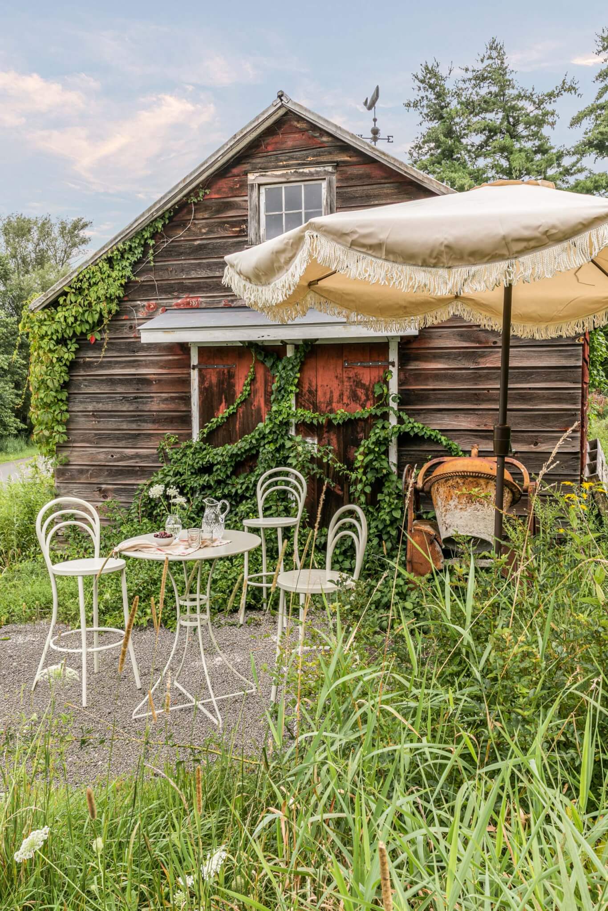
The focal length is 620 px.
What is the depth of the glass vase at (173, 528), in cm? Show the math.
Endpoints: (174, 514), (174, 539)
Real size ≈ 15.3 cm
Size in the image = 539 - 514 = 25 px
Distance = focal length · real size / size in the image = 620 · 15.3 / 25 = 379.4 cm
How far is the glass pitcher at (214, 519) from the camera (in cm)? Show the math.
Endpoints: (216, 500), (212, 540)
Real size ≈ 24.5 cm
Size in the image = √((216 - 212)² + (540 - 500)²) = 40 px
Distance = focal length · real size / size in the image = 620 · 24.5 / 40 = 379.8 cm
